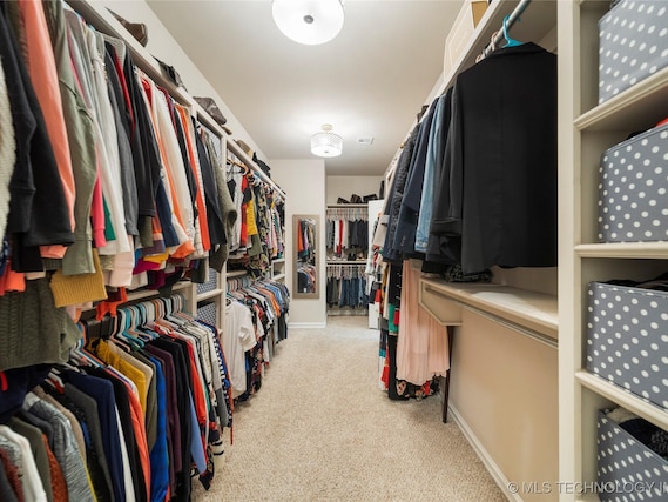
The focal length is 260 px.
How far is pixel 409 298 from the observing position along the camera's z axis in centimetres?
179

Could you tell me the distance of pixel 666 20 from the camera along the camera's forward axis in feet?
1.45

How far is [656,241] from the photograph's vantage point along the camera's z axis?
18.3 inches

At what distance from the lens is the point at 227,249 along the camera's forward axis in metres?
1.38

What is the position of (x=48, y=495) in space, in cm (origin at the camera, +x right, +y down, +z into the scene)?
(-62, 54, 61)

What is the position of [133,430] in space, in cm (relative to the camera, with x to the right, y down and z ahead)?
(-61, 55, 84)

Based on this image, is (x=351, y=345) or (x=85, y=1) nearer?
(x=85, y=1)

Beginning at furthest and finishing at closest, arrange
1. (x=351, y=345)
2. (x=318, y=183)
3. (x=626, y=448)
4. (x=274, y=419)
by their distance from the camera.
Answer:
(x=318, y=183) > (x=351, y=345) > (x=274, y=419) > (x=626, y=448)

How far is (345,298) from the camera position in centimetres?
456

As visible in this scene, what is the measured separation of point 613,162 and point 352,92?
7.34 feet

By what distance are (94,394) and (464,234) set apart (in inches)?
45.7

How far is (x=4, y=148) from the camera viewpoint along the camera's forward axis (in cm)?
48

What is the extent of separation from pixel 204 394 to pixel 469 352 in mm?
1501

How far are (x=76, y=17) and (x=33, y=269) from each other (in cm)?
67

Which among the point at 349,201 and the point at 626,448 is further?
the point at 349,201

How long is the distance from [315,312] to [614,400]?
3.76 metres

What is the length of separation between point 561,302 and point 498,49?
2.62 ft

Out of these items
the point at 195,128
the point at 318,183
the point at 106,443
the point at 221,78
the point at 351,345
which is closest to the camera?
the point at 106,443

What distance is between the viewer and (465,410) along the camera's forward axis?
1667 mm

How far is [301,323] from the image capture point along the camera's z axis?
4113mm

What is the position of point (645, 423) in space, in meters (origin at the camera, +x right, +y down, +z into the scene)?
(0.69, 0.38, 0.55)

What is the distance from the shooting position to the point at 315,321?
4110 mm

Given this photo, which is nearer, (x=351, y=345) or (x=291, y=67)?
(x=291, y=67)
